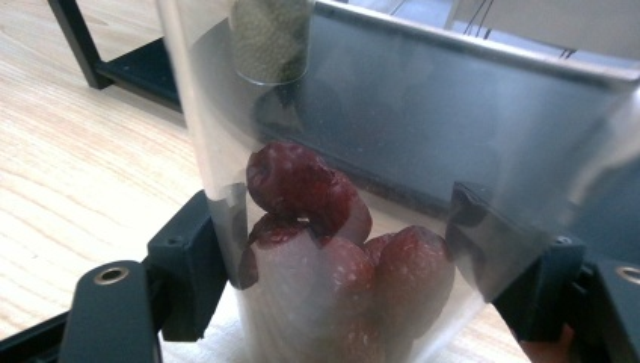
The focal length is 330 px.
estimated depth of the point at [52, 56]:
239mm
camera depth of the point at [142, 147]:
181mm
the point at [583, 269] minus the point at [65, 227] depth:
-73mm
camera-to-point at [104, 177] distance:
163mm
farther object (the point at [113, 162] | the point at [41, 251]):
the point at [113, 162]
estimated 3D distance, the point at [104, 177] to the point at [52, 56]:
147mm
